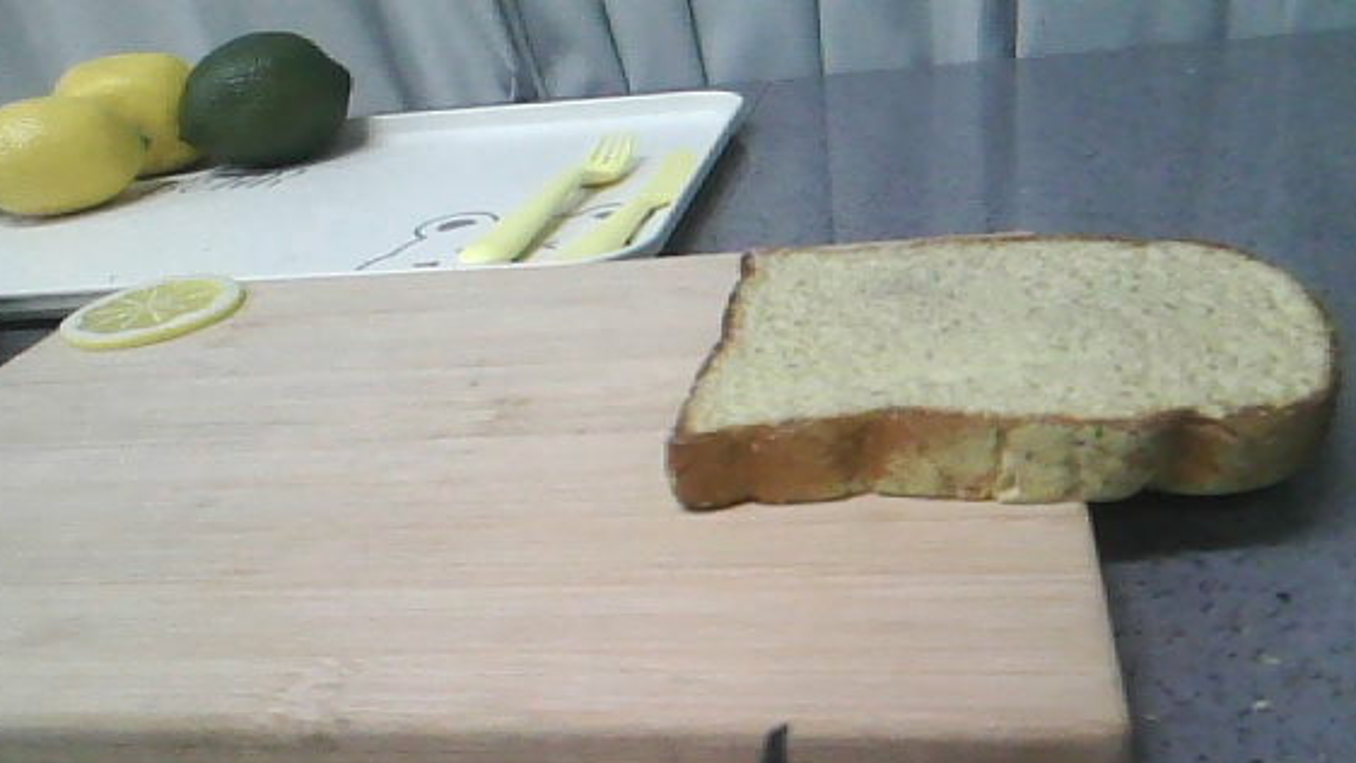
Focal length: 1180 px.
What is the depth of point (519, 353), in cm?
34.0
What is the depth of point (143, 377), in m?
0.361
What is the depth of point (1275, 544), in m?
0.248
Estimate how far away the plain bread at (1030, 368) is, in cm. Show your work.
Physical size: about 13.6 cm
Edge pixels: (699, 374), (1336, 364)
Apparent size = sqrt((1336 - 699)^2 + (374 - 364)^2) = 637 px
Depth = focal length * physical size / apparent size = 1180 * 13.6 / 637 = 25.2 cm
